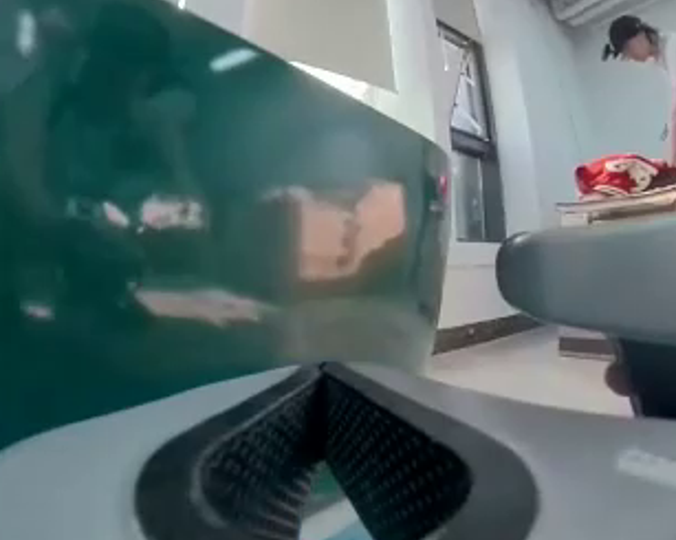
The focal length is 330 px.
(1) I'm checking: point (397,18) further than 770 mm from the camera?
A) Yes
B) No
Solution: A)
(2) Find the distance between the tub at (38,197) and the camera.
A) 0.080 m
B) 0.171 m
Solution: B)
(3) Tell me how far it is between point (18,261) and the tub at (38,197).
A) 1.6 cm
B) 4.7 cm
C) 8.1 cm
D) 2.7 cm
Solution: B)
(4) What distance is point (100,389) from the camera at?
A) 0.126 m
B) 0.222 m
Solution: B)
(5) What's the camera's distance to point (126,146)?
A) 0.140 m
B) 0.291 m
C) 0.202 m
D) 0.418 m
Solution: C)
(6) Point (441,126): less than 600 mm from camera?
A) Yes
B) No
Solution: B)
